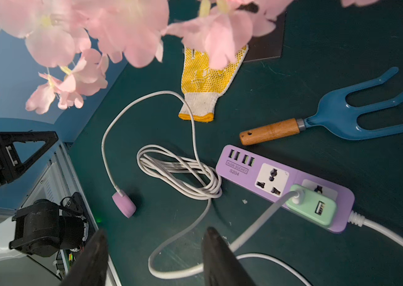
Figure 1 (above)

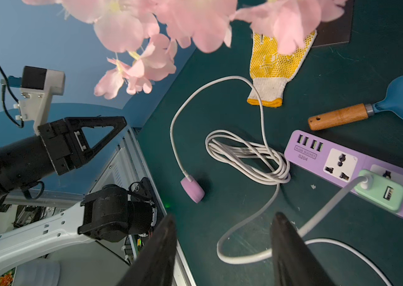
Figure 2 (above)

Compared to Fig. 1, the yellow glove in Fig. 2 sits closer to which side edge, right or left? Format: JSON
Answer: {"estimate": "right"}
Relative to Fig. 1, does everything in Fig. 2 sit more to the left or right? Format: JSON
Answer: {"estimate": "right"}
